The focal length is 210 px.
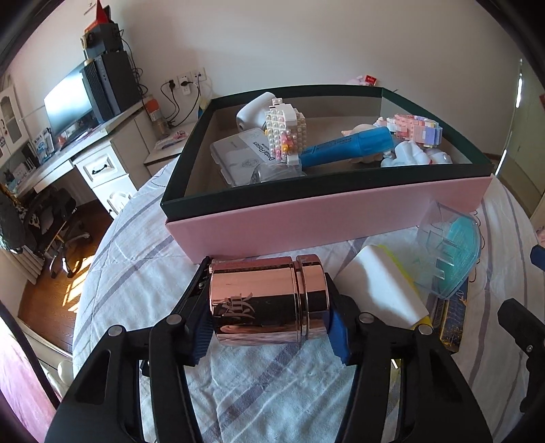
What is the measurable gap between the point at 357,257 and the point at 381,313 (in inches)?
1.26

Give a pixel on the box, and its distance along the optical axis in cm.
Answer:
(327,217), 12.3 cm

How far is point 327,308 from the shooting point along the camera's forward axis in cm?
8.5

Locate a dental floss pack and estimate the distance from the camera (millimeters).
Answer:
[245, 153], 174 millimeters

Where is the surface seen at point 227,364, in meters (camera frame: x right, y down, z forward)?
(-0.023, 0.078, 0.097)

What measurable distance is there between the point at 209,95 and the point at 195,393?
4.424 ft

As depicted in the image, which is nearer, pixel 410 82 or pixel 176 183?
pixel 176 183

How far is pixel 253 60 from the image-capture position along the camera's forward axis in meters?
0.94

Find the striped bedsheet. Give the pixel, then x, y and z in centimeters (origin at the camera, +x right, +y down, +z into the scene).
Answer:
[142,258], at (-10.5, 2.9, 15.2)

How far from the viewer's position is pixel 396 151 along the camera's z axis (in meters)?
0.14

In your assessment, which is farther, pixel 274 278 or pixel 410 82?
pixel 410 82

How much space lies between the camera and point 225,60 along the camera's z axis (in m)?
0.92

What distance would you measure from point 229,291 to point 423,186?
133 millimetres

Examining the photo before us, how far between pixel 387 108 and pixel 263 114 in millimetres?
211

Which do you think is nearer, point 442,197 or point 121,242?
point 442,197

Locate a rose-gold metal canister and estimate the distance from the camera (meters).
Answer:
(269, 302), 0.084 meters

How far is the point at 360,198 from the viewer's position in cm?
11.3

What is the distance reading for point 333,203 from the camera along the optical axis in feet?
0.38

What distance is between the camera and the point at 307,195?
0.11m

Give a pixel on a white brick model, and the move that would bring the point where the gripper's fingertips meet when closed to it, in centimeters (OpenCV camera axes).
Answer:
(284,136), offset (1.1, -9.2, -0.2)

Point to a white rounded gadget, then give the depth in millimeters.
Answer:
(254, 111), 223 millimeters

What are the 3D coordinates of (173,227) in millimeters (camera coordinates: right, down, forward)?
(-57, 2, 117)

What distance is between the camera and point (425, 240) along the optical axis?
13.2 cm
